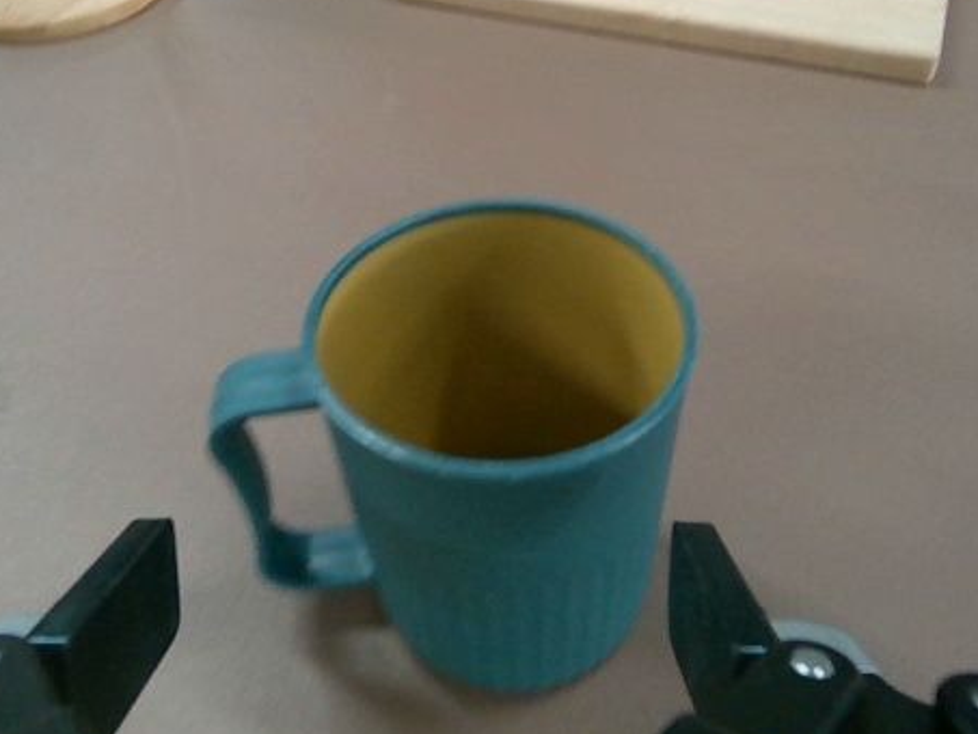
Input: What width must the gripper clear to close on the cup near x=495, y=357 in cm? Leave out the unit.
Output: 9.9
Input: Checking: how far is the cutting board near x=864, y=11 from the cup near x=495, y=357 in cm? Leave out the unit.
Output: 36.9
